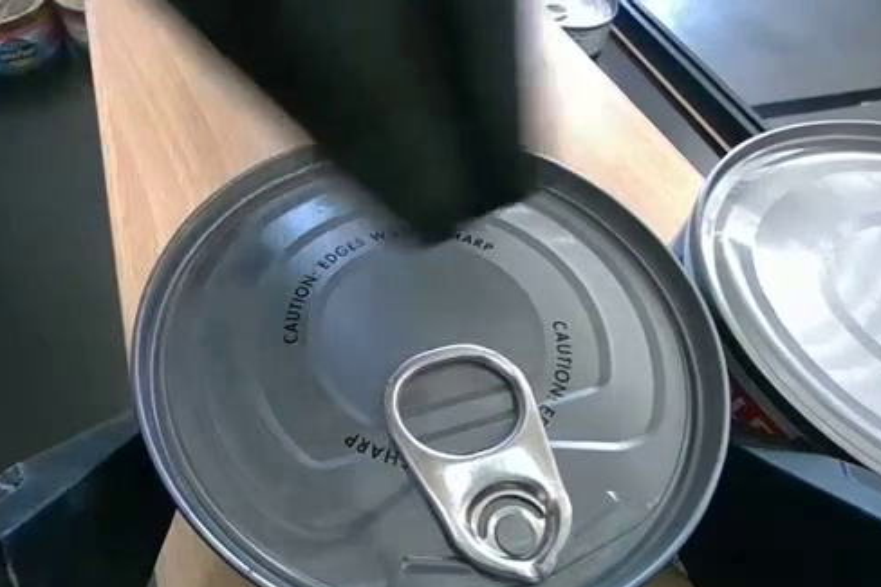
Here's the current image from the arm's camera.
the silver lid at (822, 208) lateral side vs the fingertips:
Right.
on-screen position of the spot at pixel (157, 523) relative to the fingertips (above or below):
Below.
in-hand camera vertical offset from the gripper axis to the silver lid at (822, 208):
3.9 centimetres up.
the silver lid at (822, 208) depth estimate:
10.5 centimetres.
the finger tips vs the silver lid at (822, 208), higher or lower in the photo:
Lower.
